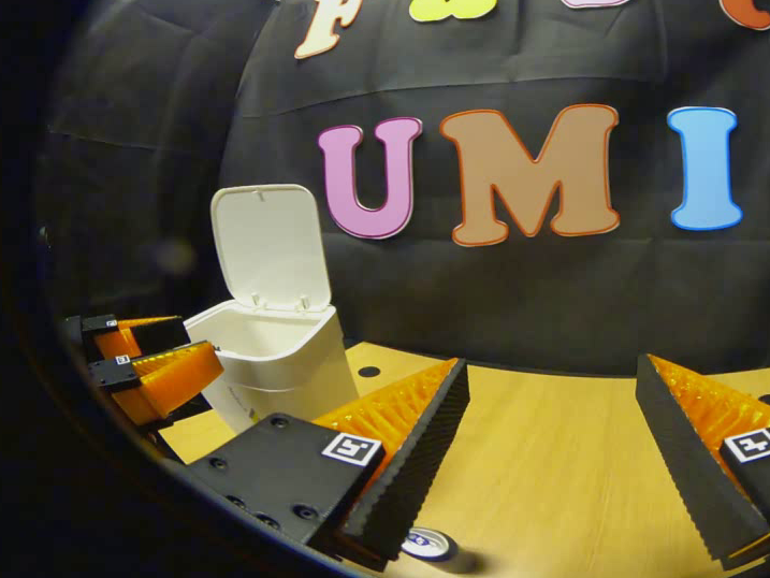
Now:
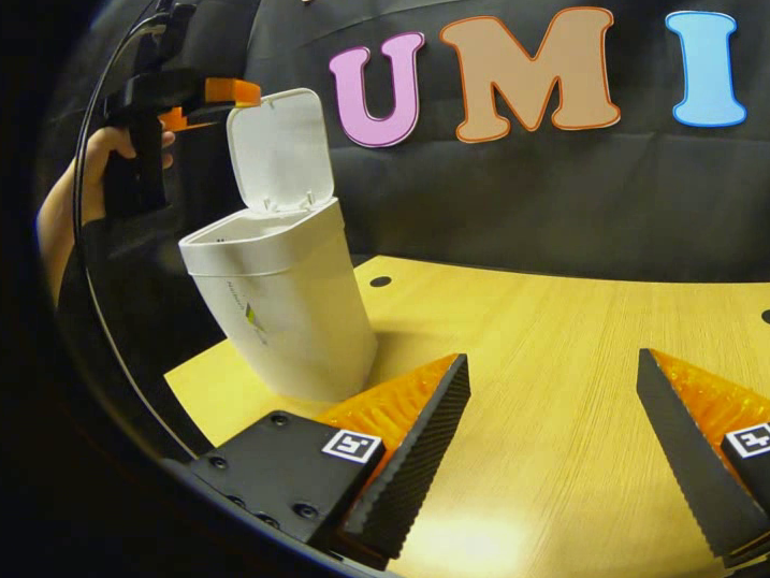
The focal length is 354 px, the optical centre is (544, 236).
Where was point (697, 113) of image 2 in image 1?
[695, 217]
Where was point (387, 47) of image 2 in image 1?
[381, 131]
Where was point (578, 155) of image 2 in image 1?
[576, 258]
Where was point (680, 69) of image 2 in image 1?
[680, 171]
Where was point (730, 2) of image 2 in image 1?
[731, 92]
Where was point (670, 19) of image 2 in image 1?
[673, 117]
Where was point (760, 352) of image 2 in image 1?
hidden
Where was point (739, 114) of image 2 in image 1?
[735, 216]
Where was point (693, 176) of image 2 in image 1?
[690, 279]
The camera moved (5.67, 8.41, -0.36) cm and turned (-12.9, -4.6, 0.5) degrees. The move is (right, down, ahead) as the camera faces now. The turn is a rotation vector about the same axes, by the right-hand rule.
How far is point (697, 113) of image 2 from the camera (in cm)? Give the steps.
In image 1: (695, 217)
Lens distortion: too large to triangulate
Depth by eye ~ 63.2 cm
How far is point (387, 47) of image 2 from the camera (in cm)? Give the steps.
In image 1: (381, 131)
Lens distortion: too large to triangulate
Depth by eye ~ 70.3 cm
